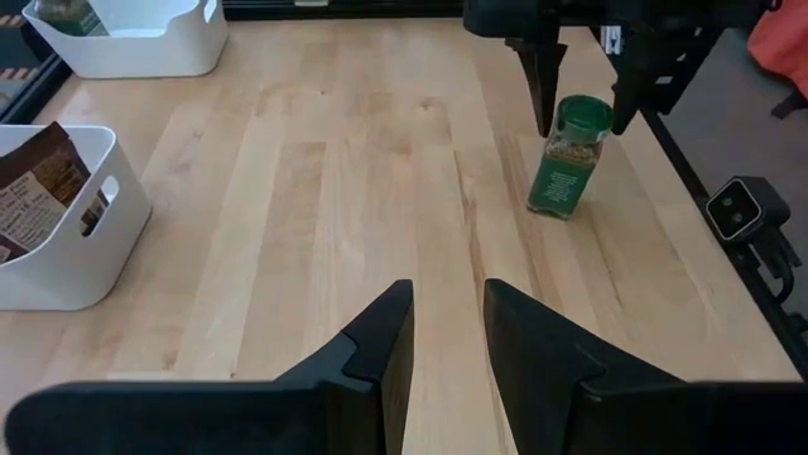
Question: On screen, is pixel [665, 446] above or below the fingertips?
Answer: below

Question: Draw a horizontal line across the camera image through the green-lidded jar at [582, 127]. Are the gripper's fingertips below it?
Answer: yes

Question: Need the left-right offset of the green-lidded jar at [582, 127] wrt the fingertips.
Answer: right: 12.3 centimeters

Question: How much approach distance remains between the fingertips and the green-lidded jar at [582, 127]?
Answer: roughly 22.4 centimeters

